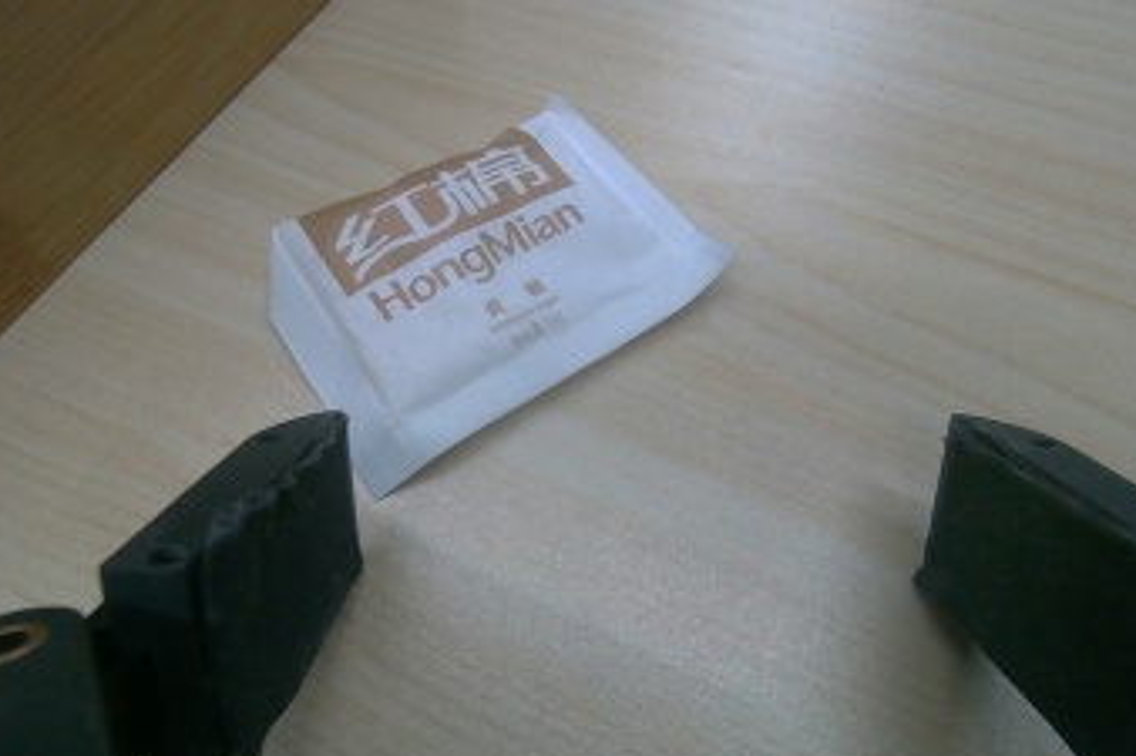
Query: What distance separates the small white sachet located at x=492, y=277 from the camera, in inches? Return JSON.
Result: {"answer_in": 4.7}
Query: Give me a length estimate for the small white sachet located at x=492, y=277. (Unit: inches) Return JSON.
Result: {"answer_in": 2.7}
